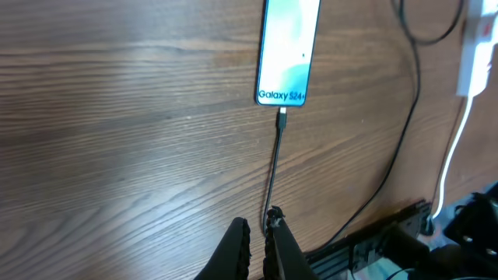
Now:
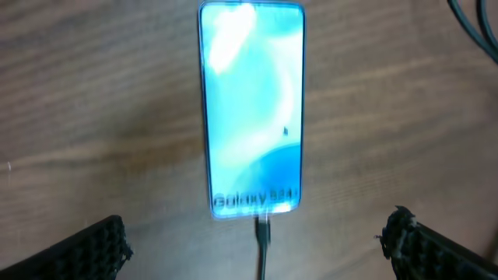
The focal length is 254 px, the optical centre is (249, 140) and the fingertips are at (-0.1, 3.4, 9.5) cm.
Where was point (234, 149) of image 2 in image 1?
[275, 60]
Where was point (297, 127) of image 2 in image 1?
[309, 54]
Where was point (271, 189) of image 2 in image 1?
[291, 91]
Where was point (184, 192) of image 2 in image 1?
[241, 84]
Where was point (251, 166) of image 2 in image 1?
[283, 73]
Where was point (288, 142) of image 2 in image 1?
[303, 62]
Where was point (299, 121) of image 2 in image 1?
[311, 50]
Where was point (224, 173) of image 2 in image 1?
[267, 75]
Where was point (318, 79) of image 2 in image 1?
[322, 28]
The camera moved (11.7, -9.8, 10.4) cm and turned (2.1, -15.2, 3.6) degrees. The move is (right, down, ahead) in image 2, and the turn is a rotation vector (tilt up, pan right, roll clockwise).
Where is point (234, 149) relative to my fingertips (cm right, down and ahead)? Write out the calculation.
Match in image 1: (275, 60)
Lens distortion: small
Corrected for the turn = (275, 60) rotated by (-2.1, 15.2, -3.6) degrees = (341, 62)
Disparity in x = 341 − 234 = 107 px
Pixels from centre = 341 − 249 = 92 px
Depth = (focal length × move right − pixels from centre × move ahead) ÷ disparity = (254 × 11.7 − 92 × 10.4) ÷ 107 = (2971.8 − 956.8) ÷ 107 = 2015 ÷ 107 = 18.8 cm
Right of the camera = (x − centre x) × depth ÷ focal length = (234 − 249) × 18.8 ÷ 254 = -1.1 cm
Down from the camera = (y − centre y) × depth ÷ focal length = (149 − 140) × 18.8 ÷ 254 = 0.7 cm
Offset = (right, down, depth) − fingertips = (-1.1, 0.7, 18.8) − (-0.1, 3.4, 9.5) = (-1.0, -2.7, 9.3) cm
Between the fingers? no
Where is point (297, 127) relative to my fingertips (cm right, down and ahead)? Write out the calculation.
Match in image 1: (309, 54)
Lens distortion: small
Corrected for the turn = (309, 54) rotated by (-2.1, 15.2, -3.6) degrees = (379, 50)
Disparity in x = 379 − 297 = 82 px
Pixels from centre = 379 − 249 = 130 px
Depth = (focal length × move right − pixels from centre × move ahead) ÷ disparity = (254 × 11.7 − 130 × 10.4) ÷ 82 = (2971.8 − 1352) ÷ 82 = 1619.8 ÷ 82 = 19.8 cm
Right of the camera = (x − centre x) × depth ÷ focal length = (297 − 249) × 19.8 ÷ 254 = 3.7 cm
Down from the camera = (y − centre y) × depth ÷ focal length = (127 − 140) × 19.8 ÷ 254 = -1.0 cm
Offset = (right, down, depth) − fingertips = (3.7, -1.0, 19.8) − (-0.1, 3.4, 9.5) = (3.8, -4.4, 10.3) cm
Between the fingers? no
